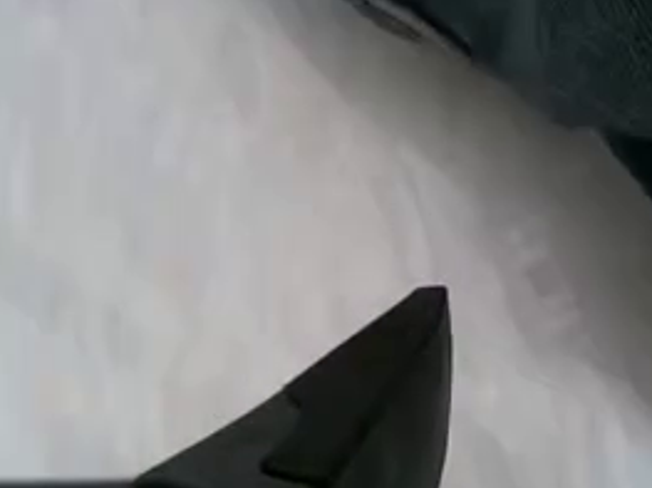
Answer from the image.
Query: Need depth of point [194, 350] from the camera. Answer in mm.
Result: I'd say 182 mm.
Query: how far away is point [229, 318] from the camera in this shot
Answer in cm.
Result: The camera is 18.3 cm from point [229, 318].
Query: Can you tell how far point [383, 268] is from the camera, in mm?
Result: It's about 175 mm away.
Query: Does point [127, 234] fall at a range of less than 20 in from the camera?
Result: Yes.
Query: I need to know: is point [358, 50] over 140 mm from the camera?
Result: Yes.
